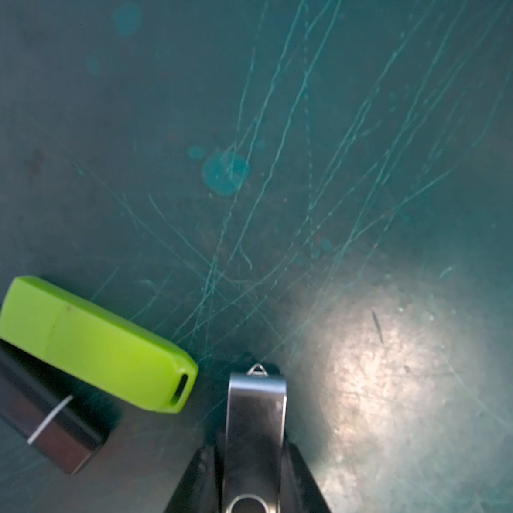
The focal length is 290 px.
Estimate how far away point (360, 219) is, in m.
0.084
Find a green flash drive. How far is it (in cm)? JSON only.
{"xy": [74, 335], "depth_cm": 8.3}
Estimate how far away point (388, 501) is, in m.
0.096
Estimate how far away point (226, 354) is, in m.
0.090
